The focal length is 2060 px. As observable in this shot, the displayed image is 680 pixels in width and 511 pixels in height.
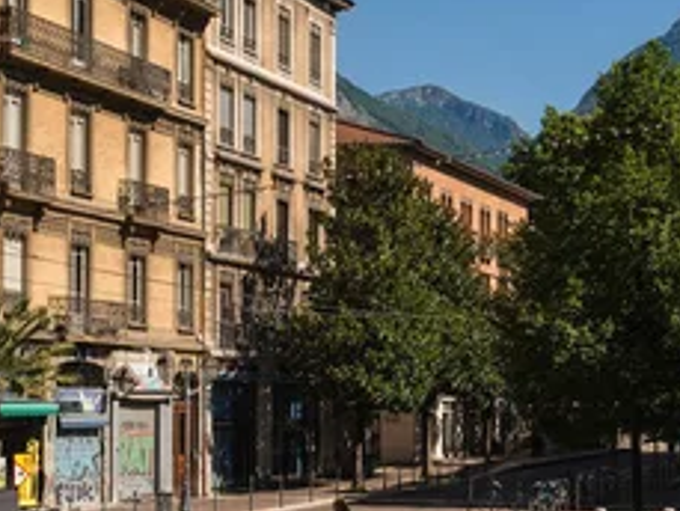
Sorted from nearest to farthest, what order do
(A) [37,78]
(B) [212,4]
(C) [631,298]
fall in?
(C) [631,298] → (A) [37,78] → (B) [212,4]

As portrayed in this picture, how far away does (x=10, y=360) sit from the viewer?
1792 inches

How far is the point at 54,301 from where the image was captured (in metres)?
54.4

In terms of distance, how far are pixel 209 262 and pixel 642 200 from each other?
27.6 meters

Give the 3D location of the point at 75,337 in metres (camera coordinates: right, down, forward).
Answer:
(-7.07, 2.18, 55.68)

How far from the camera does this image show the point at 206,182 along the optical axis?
6539cm

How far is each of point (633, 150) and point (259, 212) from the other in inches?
1171

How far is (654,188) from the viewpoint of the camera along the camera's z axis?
134 ft

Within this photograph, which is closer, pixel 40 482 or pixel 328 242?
pixel 40 482

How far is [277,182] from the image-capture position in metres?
72.6

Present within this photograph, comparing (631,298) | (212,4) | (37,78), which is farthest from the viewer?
(212,4)

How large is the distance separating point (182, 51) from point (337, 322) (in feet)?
34.8

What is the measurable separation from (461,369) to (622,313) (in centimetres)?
3140

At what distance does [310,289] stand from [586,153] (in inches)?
1147

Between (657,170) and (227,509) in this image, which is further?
(227,509)

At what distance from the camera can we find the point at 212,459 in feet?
219

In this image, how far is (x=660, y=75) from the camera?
43.2 meters

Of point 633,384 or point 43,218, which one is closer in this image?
point 633,384

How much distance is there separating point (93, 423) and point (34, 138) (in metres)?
8.35

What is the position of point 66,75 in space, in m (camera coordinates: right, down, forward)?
(-7.20, -4.74, 54.59)

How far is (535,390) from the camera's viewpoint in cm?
4218

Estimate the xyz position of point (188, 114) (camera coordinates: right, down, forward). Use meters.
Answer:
(-4.65, -4.34, 63.58)

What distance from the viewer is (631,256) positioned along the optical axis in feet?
133
